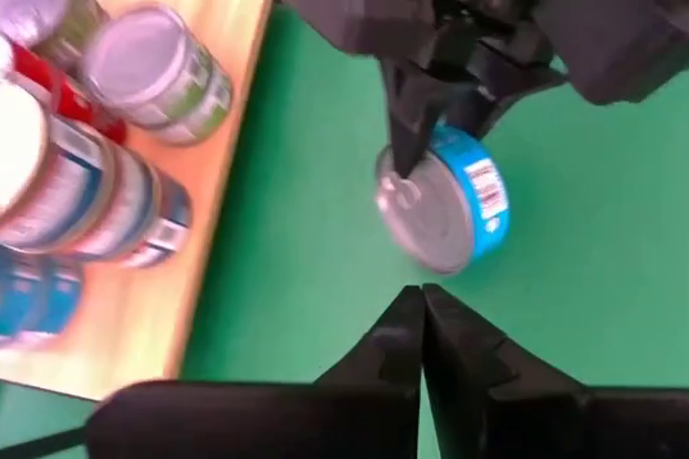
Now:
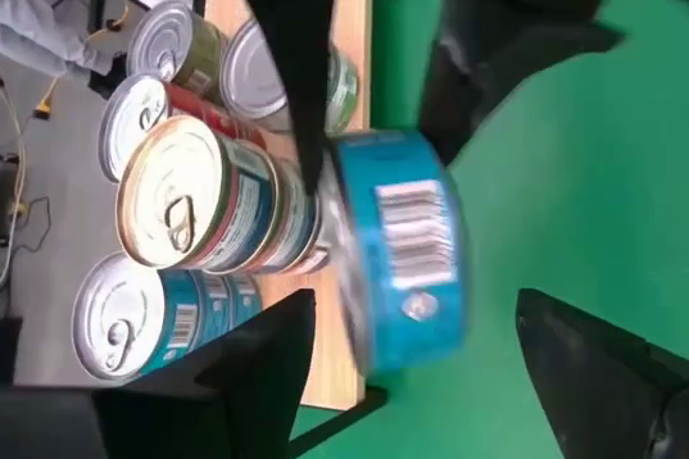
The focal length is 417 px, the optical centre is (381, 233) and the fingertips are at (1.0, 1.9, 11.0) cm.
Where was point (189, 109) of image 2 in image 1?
[38, 80]
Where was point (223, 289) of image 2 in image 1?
[36, 270]
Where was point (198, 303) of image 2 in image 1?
out of view
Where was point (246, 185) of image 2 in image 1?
[71, 169]
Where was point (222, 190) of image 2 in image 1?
[36, 168]
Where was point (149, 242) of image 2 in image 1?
out of view
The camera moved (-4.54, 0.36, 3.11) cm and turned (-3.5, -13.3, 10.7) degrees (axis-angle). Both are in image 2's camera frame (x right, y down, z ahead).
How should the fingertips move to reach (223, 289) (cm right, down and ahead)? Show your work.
In image 1: (36, 270)
Lens distortion: small, but the shift is too small to rely on once the turn is undone
Depth ~ 31.0 cm
Right of the camera = (x - centre x) * depth / focal length = (223 - 381) * 31.0 / 417 = -11.7 cm
Down from the camera = (y - centre y) * depth / focal length = (289 - 233) * 31.0 / 417 = 4.2 cm
From the fingertips = (right, down, depth) - fingertips = (-11.7, 4.2, 31.0) - (1.0, 1.9, 11.0) = (-12.7, 2.3, 20.0) cm
If I closed now, would that point be between the fingertips? no
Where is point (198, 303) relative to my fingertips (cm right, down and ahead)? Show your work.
In image 1: out of view, so can't triangulate
Depth ~ 28.5 cm
Right of the camera ~ -12.7 cm
Down from the camera ~ 4.8 cm
From the fingertips = (right, down, depth) - fingertips = (-12.7, 4.8, 28.5) - (1.0, 1.9, 11.0) = (-13.7, 2.9, 17.5) cm
If I closed now, would that point be between the fingertips? no
